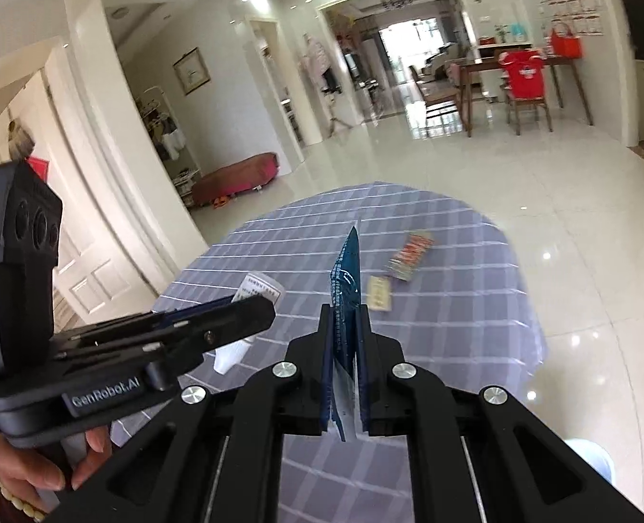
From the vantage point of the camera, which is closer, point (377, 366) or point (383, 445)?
point (377, 366)

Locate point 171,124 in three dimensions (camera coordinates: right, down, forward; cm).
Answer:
(-198.0, -170.8, 316.4)

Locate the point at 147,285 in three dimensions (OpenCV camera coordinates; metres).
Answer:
(-1.277, 0.192, 1.892)

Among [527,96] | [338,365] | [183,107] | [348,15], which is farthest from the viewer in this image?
[348,15]

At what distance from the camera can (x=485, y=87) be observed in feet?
10.127

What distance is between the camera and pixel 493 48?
2641 mm

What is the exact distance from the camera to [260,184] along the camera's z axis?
124.85 inches

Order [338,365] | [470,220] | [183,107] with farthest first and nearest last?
[183,107], [470,220], [338,365]

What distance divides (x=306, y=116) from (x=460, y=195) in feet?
9.720

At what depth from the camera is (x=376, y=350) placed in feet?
0.307

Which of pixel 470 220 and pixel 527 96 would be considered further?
pixel 527 96

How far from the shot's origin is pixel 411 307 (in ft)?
0.954

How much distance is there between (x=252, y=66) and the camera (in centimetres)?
273.1

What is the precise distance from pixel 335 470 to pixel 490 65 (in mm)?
3067

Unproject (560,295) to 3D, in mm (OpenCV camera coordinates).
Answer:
(923, 152, 876)

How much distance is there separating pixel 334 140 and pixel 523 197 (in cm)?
302.2

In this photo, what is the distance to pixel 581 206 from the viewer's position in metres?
1.146

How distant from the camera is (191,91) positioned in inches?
115.42

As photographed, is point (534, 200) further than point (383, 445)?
Yes

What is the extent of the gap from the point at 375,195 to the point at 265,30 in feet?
13.560

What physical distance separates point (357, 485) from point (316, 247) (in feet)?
1.159

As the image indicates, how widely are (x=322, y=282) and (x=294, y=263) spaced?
0.267ft

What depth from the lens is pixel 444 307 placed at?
0.272 metres
